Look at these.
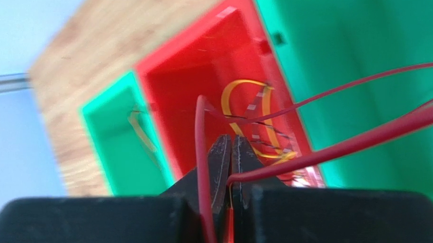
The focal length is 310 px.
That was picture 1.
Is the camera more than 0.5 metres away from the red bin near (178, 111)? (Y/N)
N.
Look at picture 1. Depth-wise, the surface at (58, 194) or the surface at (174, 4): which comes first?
The surface at (174, 4).
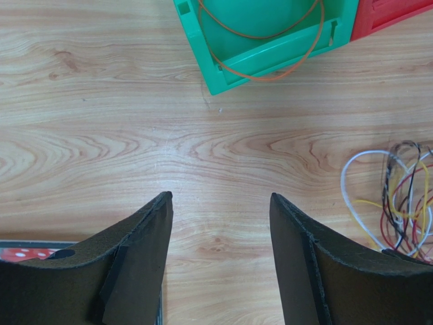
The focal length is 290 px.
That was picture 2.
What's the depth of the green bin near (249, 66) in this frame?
0.231 metres.
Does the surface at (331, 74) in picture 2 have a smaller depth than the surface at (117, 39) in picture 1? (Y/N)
Y.
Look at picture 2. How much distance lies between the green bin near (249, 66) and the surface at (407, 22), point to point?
0.159 metres.
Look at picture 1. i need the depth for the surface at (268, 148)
0.260 metres.
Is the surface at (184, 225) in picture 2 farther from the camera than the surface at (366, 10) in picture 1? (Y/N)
Y.
